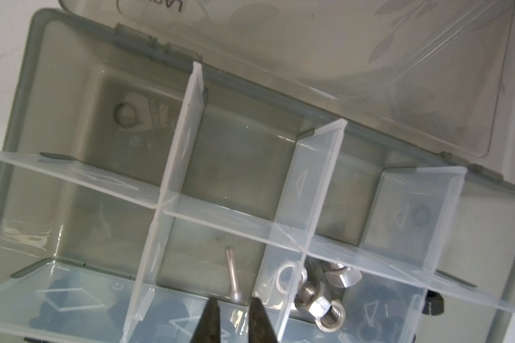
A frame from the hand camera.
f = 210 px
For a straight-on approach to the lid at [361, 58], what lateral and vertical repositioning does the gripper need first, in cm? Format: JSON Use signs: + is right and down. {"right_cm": 9.3, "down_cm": -9.8}
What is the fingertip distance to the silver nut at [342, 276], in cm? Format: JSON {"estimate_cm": 8.7}
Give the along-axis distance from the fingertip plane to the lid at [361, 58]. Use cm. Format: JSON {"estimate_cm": 11.4}
